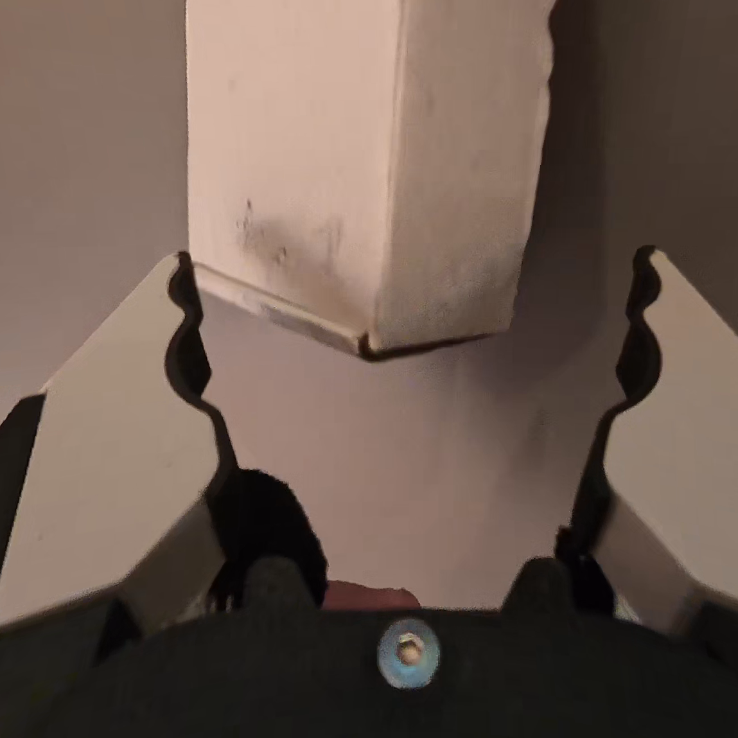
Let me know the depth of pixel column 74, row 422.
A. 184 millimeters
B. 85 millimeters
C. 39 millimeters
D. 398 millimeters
B.
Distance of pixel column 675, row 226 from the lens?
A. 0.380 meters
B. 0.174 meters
B.
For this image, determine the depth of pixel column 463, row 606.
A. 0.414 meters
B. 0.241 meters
B.
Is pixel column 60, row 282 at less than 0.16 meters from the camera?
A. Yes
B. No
B.
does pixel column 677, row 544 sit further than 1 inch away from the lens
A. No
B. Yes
B.
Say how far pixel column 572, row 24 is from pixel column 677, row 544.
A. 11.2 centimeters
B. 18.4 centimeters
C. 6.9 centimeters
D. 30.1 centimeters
B.
